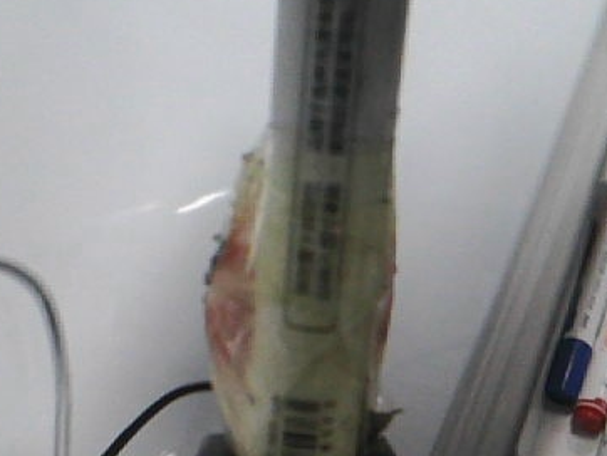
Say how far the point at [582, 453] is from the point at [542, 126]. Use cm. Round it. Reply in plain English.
approx 17 cm
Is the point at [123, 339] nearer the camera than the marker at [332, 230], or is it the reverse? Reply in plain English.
Looks like the marker at [332, 230].
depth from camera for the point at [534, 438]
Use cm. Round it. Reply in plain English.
About 39 cm from the camera.
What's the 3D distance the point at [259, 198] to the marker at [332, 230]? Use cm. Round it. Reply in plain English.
I get 1 cm.
